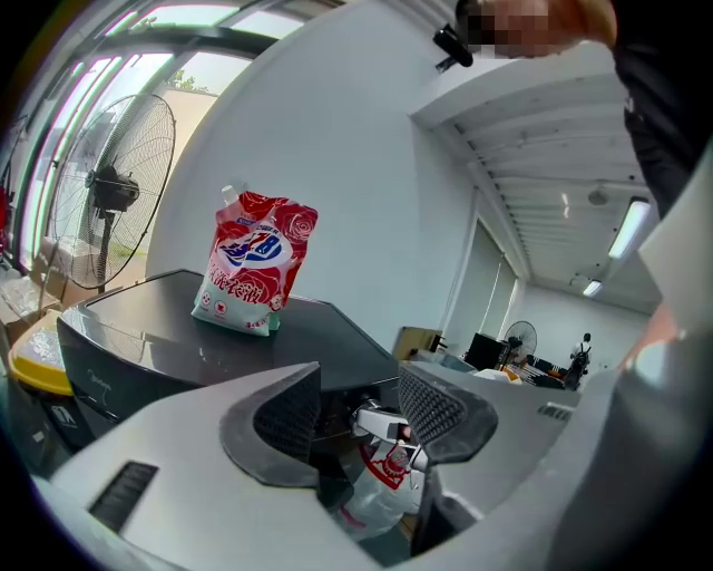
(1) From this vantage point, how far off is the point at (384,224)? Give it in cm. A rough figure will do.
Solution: roughly 110 centimeters
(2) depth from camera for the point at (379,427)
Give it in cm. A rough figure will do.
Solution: roughly 17 centimeters
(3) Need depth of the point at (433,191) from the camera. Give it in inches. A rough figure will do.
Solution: roughly 50 inches
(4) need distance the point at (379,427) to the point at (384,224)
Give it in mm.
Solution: roughly 1105 millimeters
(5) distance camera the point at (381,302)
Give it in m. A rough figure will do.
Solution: roughly 1.21 meters
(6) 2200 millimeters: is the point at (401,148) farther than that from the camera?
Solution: no
